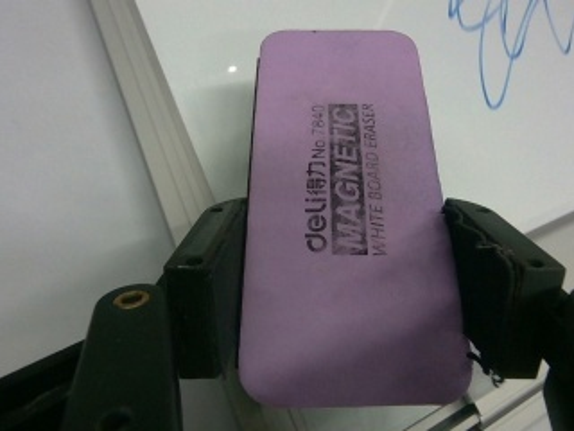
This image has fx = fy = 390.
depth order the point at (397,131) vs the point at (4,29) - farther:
point at (4,29)
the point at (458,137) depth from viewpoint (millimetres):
171
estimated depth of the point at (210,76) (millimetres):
163
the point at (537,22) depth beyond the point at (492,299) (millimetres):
144
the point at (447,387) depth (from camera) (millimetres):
81
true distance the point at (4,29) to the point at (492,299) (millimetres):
198
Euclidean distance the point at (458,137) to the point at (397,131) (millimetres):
81
